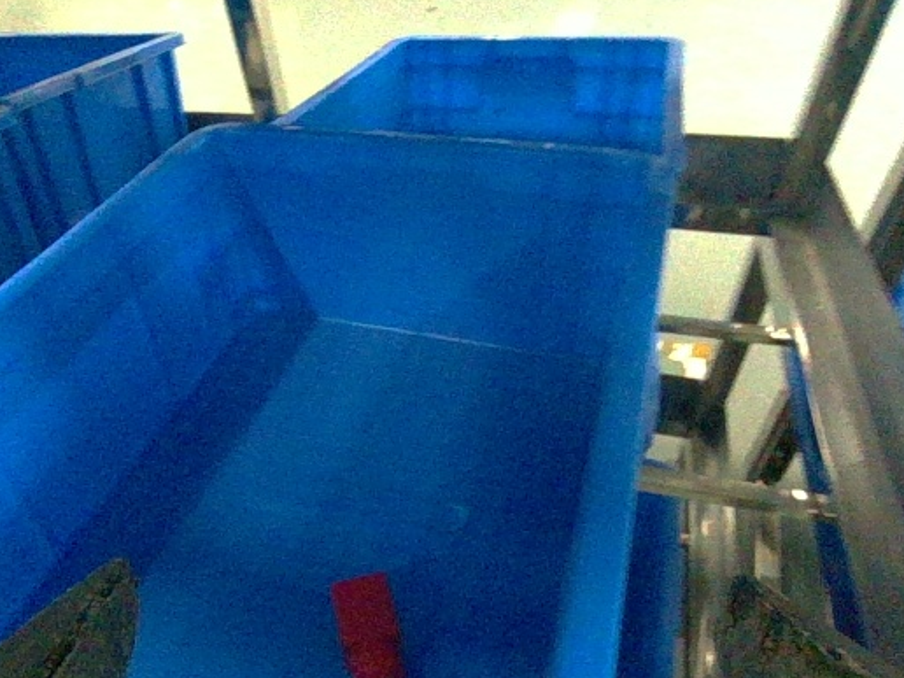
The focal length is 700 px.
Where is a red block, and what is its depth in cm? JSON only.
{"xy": [368, 631], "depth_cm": 35.7}
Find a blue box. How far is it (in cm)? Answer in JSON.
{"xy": [18, 428], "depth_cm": 38.5}
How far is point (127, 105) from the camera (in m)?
0.871
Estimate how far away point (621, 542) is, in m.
0.230
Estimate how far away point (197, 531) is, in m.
0.453
